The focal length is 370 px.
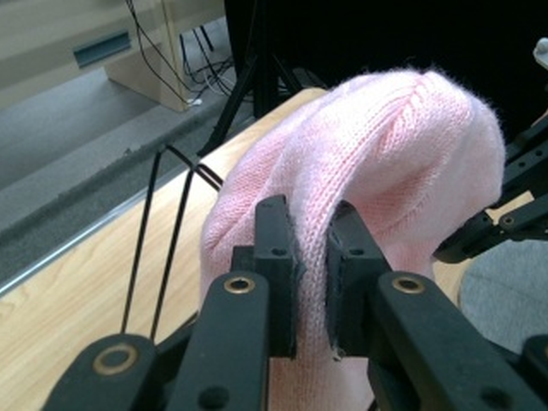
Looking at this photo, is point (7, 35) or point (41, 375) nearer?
point (41, 375)

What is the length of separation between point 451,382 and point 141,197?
1269mm

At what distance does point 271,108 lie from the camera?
1544 millimetres

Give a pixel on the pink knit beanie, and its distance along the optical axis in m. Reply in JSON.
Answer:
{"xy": [379, 154], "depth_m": 0.104}

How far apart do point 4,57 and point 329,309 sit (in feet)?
4.288

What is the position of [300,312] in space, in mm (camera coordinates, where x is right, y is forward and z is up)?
(6, 89, -26)

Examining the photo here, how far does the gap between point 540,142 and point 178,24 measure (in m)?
1.504

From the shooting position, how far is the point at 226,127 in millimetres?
1414

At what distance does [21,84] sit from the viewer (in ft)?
3.600

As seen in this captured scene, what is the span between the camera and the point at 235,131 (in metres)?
1.561

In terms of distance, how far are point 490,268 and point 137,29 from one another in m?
1.380

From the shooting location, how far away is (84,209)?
3.990 ft

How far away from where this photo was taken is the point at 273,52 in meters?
1.367

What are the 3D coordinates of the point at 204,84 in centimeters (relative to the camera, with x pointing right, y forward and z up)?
(-33.5, 178.2, 58.3)

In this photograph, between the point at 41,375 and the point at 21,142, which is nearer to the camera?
the point at 41,375

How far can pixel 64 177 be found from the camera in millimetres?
1329

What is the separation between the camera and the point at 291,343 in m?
0.084
